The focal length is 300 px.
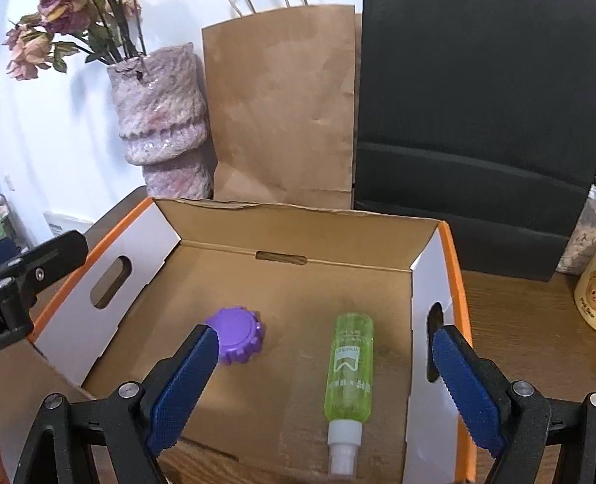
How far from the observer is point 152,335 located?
0.256m

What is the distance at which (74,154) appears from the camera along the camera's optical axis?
59.4cm

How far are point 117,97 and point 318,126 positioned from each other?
261 mm

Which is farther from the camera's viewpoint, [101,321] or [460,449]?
[101,321]

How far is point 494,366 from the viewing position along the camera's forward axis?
0.073 m

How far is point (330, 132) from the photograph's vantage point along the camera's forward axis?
30.9 centimetres

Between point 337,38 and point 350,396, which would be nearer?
point 350,396

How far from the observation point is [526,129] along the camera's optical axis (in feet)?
0.642

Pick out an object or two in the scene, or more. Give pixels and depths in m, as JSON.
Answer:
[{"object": "purple ridged lid", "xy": [237, 334], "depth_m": 0.234}, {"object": "green spray bottle", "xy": [349, 377], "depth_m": 0.185}, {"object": "black paper bag", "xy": [483, 107], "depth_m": 0.204}, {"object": "brown paper bag", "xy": [282, 107], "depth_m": 0.313}, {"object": "open cardboard box", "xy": [458, 303], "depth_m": 0.178}]

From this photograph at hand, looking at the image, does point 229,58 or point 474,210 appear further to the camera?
point 229,58

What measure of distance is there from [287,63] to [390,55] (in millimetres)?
122

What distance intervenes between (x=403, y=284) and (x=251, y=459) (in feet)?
0.699

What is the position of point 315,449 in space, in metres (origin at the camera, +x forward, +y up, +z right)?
(0.172, -0.143, 0.009)

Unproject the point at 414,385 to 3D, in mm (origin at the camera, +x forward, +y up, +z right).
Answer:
(195, -108, 85)

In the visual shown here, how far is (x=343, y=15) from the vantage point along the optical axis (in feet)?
0.793

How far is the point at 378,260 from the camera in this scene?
299mm

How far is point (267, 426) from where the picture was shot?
188 millimetres

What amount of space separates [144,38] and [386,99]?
407mm
